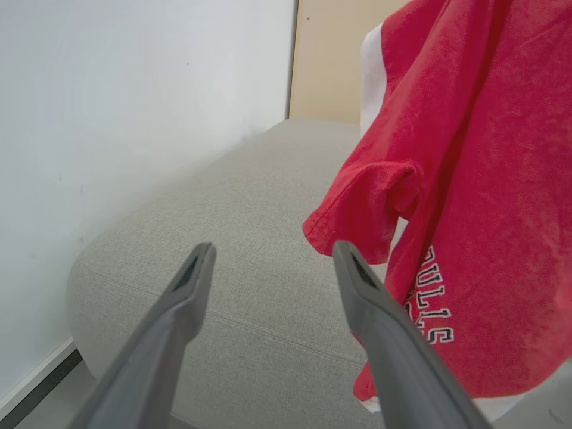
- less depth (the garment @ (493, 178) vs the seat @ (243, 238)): the garment
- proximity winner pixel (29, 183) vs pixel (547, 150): pixel (547, 150)
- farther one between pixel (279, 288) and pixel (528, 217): pixel (279, 288)
